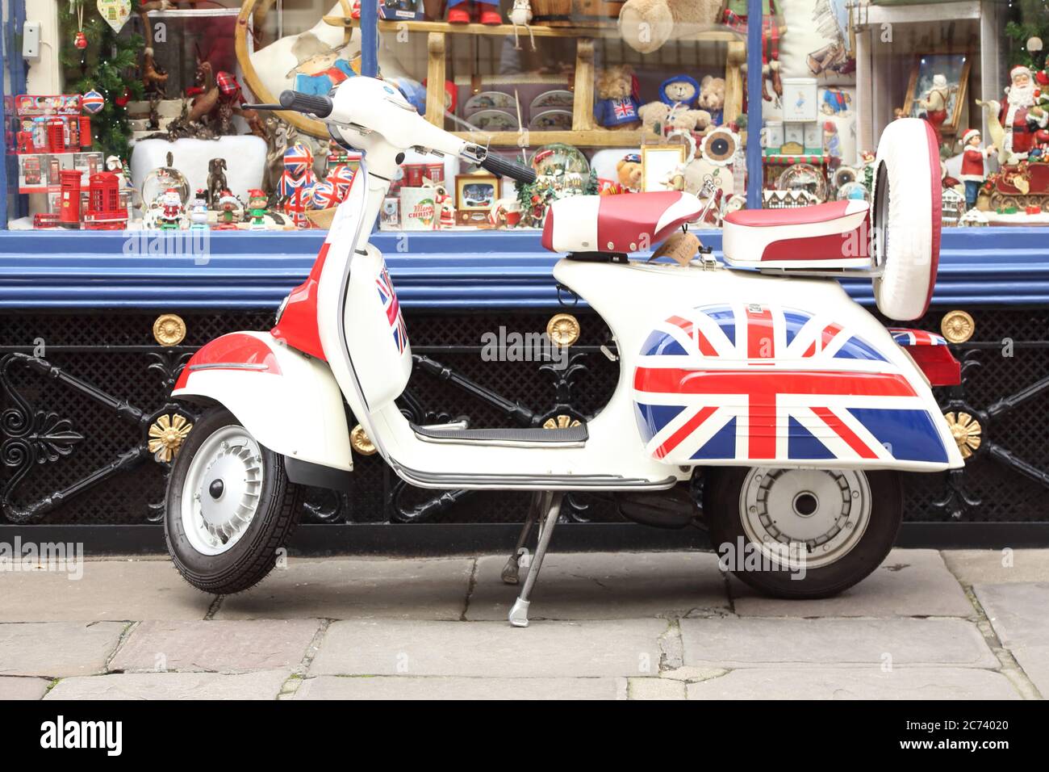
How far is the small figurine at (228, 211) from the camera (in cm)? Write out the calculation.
Edges: (227, 189), (227, 228)
Actual span ≈ 15.2 cm
Span in pixels = 228 - 189 = 39 px
Focal length ≈ 1540 px
Depth = focal length × actual span / span in pixels = 1540 × 15.2 / 39 = 600.2 cm
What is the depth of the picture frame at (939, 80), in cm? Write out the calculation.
Edges: (943, 54), (944, 136)
Actual span ≈ 31.4 cm
Span in pixels = √((944 - 943)² + (136 - 54)²) = 82 px
Depth = focal length × actual span / span in pixels = 1540 × 31.4 / 82 = 589.7 cm
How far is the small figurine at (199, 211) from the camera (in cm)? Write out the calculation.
Edges: (198, 190), (198, 228)
Actual span ≈ 14.8 cm
Span in pixels = 228 - 190 = 38 px
Depth = focal length × actual span / span in pixels = 1540 × 14.8 / 38 = 599.8 cm
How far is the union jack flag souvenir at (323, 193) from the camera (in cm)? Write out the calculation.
Edges: (306, 199), (341, 199)
Actual span ≈ 13.5 cm
Span in pixels = 341 - 306 = 35 px
Depth = focal length × actual span / span in pixels = 1540 × 13.5 / 35 = 594.0 cm
